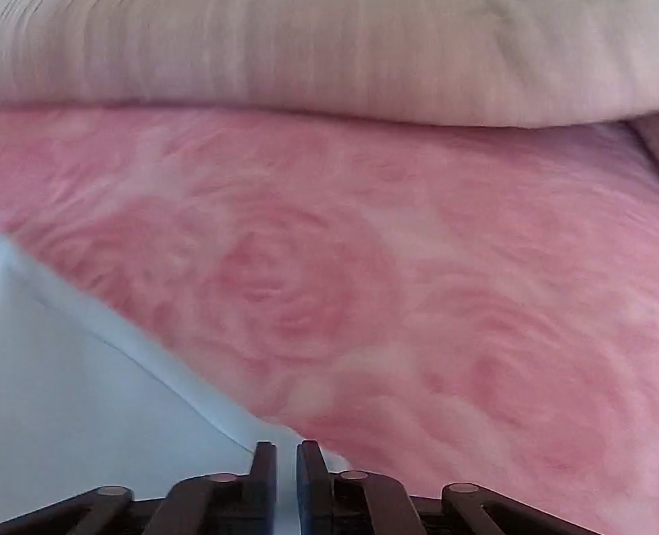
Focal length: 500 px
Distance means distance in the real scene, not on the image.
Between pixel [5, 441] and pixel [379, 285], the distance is 17 cm.
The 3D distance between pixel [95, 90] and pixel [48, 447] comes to 32 cm.
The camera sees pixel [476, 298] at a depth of 22 cm.
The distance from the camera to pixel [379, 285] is 22 cm.
